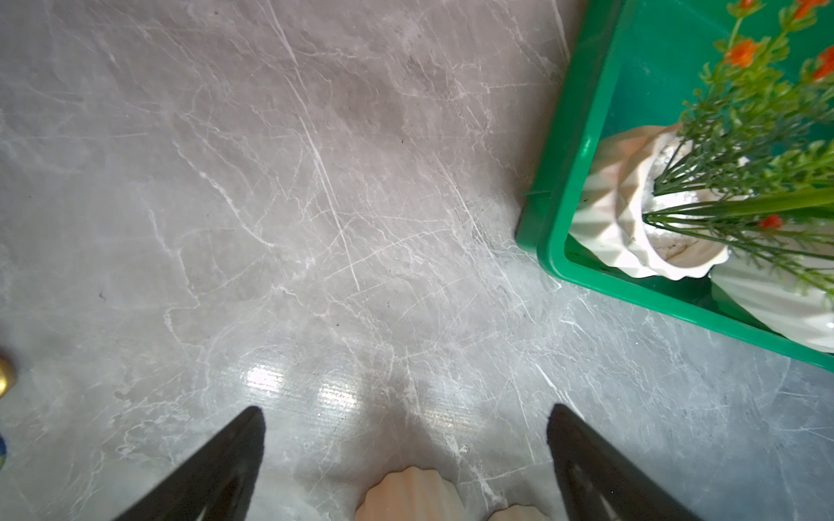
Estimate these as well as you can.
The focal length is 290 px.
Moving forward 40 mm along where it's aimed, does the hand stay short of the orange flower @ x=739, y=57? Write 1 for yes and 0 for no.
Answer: 1
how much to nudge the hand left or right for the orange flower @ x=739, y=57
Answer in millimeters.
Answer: right 112
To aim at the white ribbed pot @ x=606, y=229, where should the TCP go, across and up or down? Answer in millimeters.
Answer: right 119, up 22
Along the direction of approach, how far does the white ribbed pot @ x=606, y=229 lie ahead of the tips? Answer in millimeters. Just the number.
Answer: 102
